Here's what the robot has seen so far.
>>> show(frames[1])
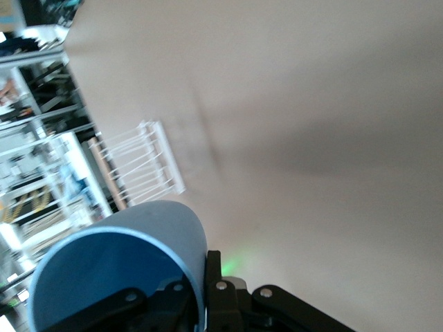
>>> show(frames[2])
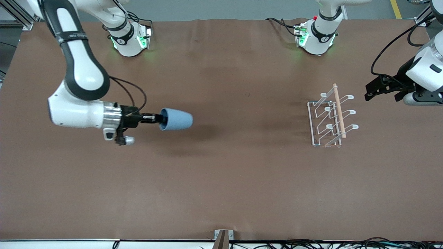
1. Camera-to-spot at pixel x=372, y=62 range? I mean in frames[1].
289 mm
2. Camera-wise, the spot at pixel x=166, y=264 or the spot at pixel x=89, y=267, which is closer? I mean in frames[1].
the spot at pixel x=89, y=267
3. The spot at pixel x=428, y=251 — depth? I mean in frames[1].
331 mm
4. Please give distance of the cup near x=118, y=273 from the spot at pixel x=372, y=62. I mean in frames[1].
319 mm
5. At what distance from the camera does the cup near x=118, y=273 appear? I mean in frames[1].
182 mm
